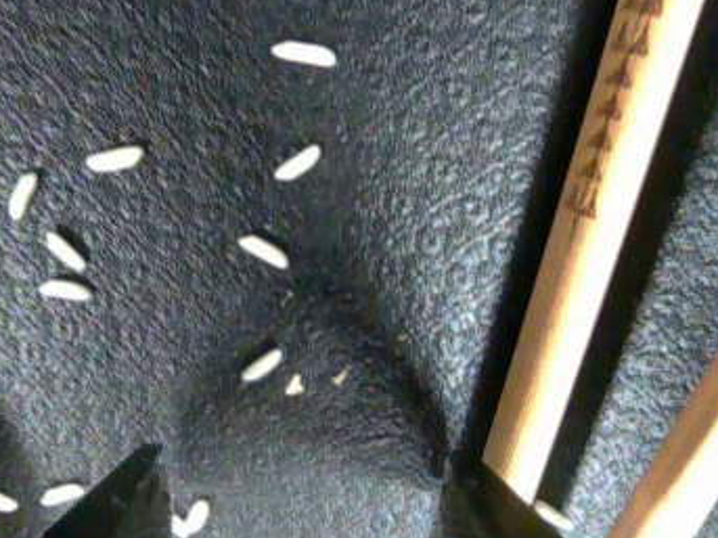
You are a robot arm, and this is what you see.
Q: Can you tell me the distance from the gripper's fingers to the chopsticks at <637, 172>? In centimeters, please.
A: 6.0 cm.
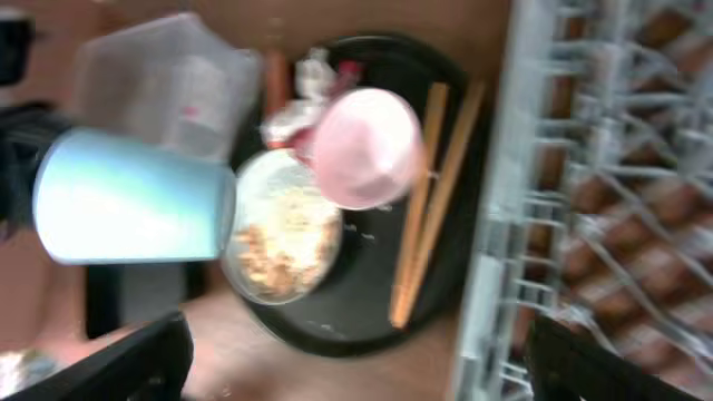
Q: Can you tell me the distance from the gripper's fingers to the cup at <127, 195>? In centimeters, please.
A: 18.2 cm.
